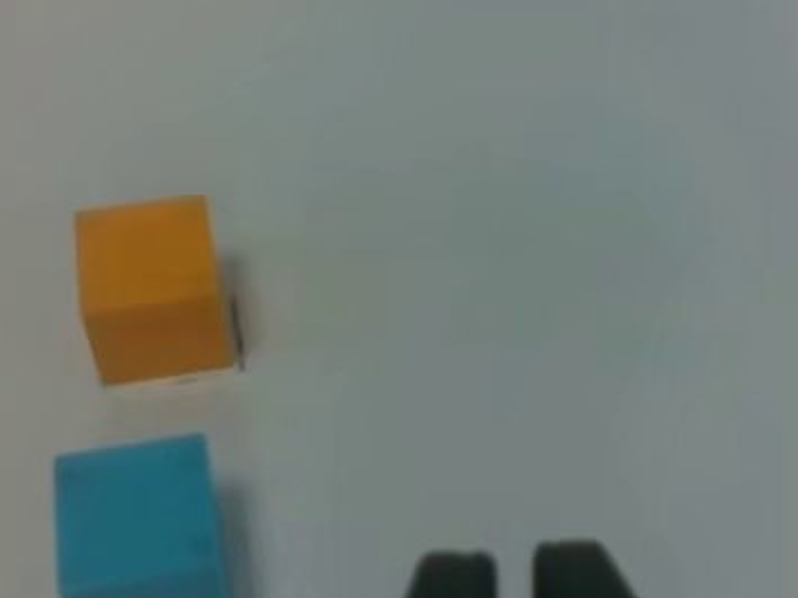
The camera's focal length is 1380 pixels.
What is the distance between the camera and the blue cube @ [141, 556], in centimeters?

The depth is 35.9 centimeters.

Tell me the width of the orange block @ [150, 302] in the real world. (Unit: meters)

It measures about 0.040 meters.

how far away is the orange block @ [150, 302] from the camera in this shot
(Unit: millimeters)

It's about 410 millimeters away.

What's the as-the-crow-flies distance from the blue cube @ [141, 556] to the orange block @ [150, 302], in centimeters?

8.3 centimeters

